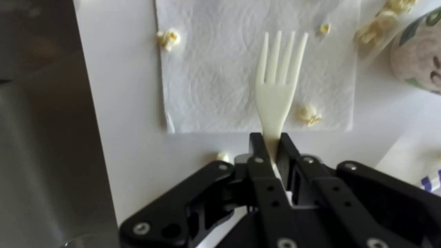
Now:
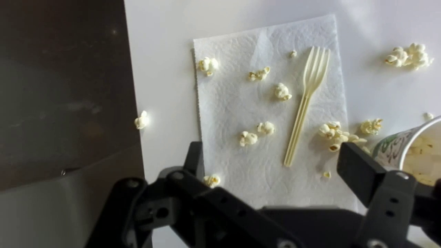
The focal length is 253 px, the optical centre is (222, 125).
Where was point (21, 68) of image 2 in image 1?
out of view
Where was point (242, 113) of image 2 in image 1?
out of view
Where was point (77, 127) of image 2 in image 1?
[12, 35]
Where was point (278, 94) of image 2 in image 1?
out of view
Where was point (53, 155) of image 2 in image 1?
out of view
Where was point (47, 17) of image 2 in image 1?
out of view
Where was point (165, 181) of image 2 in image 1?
on the gripper
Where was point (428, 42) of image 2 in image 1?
out of view
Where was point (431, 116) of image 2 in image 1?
out of view
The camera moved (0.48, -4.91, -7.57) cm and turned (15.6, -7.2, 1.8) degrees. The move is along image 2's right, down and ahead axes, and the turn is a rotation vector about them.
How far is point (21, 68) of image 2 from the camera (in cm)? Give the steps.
Match in image 1: out of view, so can't triangulate
Depth ≈ 135.7 cm
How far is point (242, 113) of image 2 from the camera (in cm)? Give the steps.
Match in image 1: out of view, so can't triangulate
Depth ≈ 32.7 cm
